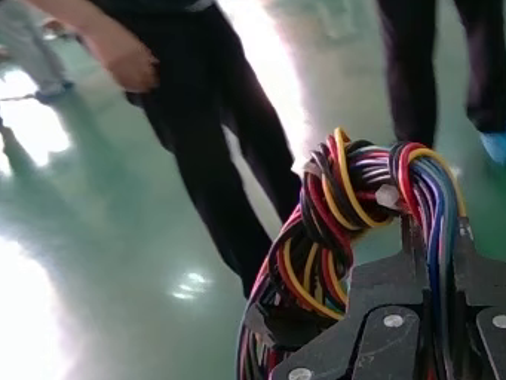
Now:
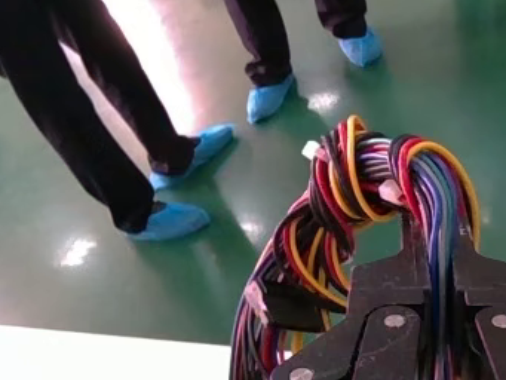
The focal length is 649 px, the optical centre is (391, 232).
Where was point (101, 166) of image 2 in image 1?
[241, 239]
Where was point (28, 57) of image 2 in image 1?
[196, 135]
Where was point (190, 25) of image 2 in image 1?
[336, 101]
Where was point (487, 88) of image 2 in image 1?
out of view
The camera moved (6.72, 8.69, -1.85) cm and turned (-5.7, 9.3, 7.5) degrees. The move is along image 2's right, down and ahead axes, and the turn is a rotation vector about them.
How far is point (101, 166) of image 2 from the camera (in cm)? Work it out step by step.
In image 1: (241, 239)
Lens distortion: small
Without the rotation = (241, 239) rotated by (5.7, -9.3, -7.5) degrees = (122, 201)
Disparity in y = 201 - 166 = 35 px
Pixels from centre = 201 - 232 = -31 px
Depth = (focal length * move down - pixels from centre * move ahead) / disparity = (649 * 8.69 - (-31) * (-1.85)) / 35 = (5639.81 - 57.35) / 35 = 5582.46 / 35 = 159.5 cm
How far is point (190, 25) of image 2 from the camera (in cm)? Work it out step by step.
In image 1: (336, 101)
Lens distortion: small
Without the rotation = (336, 101) rotated by (5.7, -9.3, -7.5) degrees = (203, 43)
Disparity in y = 43 - 25 = 18 px
Pixels from centre = 43 - 232 = -189 px
Depth = (focal length * move down - pixels from centre * move ahead) / disparity = (649 * 8.69 - (-189) * (-1.85)) / 18 = (5639.81 - 349.65) / 18 = 5290.16 / 18 = 293.9 cm
